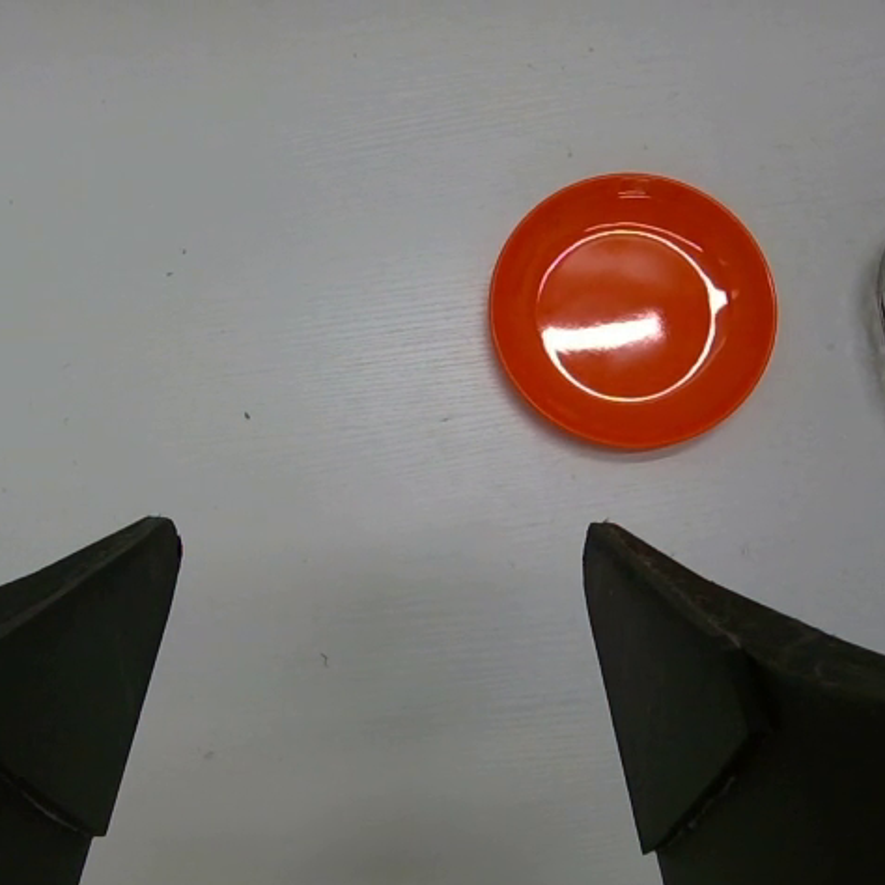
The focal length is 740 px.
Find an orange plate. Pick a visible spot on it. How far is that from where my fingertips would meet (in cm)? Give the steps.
Where the fingertips would meet: pixel (375, 537), depth ≈ 14.9 cm
Orange plate: pixel (633, 303), depth ≈ 39.9 cm
Forward = object depth − fingertip depth = 39.9 − 14.9 = 25.0 cm
Right of the fingertips ≈ 13.2 cm
Down from the fingertips ≈ -9.9 cm
Distance = √(forward² + right² + down²) = √(25.0² + 13.2² + (-9.9)²) = 30.0 cm
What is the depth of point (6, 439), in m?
0.414
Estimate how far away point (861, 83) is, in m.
0.414
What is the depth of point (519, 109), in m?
0.423
